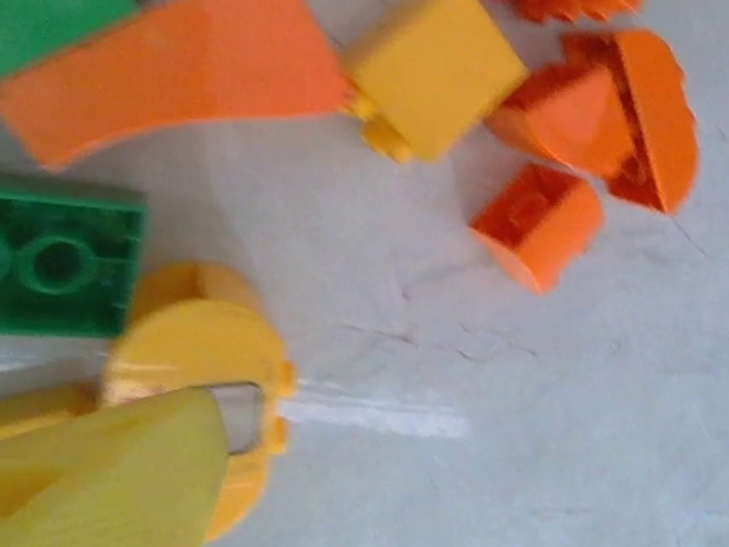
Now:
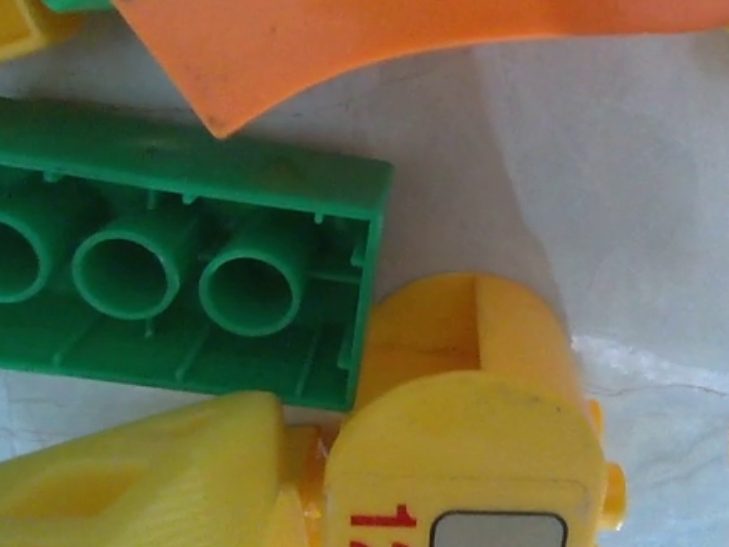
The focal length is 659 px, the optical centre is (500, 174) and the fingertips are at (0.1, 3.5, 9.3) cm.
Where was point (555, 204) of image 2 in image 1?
[252, 217]
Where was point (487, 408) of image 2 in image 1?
[208, 320]
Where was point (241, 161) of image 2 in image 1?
[58, 187]
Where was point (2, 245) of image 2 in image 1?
out of view
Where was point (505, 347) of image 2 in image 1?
[218, 289]
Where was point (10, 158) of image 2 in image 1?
out of view
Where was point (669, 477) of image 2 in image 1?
[335, 388]
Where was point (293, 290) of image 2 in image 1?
[85, 260]
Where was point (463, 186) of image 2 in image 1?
[194, 208]
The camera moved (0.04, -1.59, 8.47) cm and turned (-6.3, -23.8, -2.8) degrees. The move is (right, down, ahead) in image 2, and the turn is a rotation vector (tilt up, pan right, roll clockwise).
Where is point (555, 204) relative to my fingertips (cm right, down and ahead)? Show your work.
In image 1: (252, 217)
Lens distortion: small
Without the rotation = (252, 217) rotated by (6.3, 23.8, 2.8) degrees = (537, 138)
Shift in y = 138 − 204 = -66 px
Pixels from centre = 138 − 174 = -36 px
Depth = (focal length × move down − pixels from centre × move ahead) / shift = (659 × (-1.59) − (-36) × 8.47) / (-66) = (-1047.81 − (-304.92)) / (-66) = -742.89 / (-66) = 11.3 cm
Right of the camera = (x − centre x) × depth / focal length = (555 − 500) × 11.3 / 659 = 0.9 cm
Down from the camera = (y − centre y) × depth / focal length = (204 − 174) × 11.3 / 659 = 0.5 cm
From the fingertips = (right, down, depth) − fingertips = (0.9, 0.5, 11.3) − (0.1, 3.5, 9.3) = (0.8, -3.0, 2.0) cm
Between the fingers? no
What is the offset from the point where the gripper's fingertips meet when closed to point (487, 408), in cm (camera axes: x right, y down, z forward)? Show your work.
In image 1: (208, 320)
Lens distortion: small
Without the rotation = (208, 320) rotated by (6.3, 23.8, 2.8) degrees = (497, 229)
Shift in y = 229 − 408 = -179 px
Pixels from centre = 229 − 174 = 55 px
Depth = (focal length × move down − pixels from centre × move ahead) / shift = (659 × (-1.59) − 55 × 8.47) / (-179) = (-1047.81 − 465.85) / (-179) = -1513.66 / (-179) = 8.5 cm
Right of the camera = (x − centre x) × depth / focal length = (487 − 500) × 8.5 / 659 = -0.2 cm
Down from the camera = (y − centre y) × depth / focal length = (408 − 174) × 8.5 / 659 = 3.0 cm
From the fingertips = (right, down, depth) − fingertips = (-0.2, 3.0, 8.5) − (0.1, 3.5, 9.3) = (-0.3, -0.5, -0.8) cm
Between the fingers? yes
